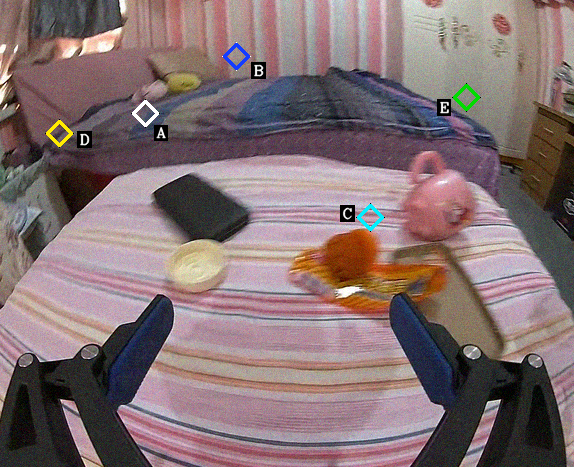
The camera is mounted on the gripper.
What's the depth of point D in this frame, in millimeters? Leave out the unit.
972
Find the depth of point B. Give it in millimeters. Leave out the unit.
2273
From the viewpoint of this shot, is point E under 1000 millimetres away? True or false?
false
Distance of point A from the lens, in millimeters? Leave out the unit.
1006
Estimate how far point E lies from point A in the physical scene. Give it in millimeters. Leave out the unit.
2413
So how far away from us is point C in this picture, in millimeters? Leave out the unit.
320
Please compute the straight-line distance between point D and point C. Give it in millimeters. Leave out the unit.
1585
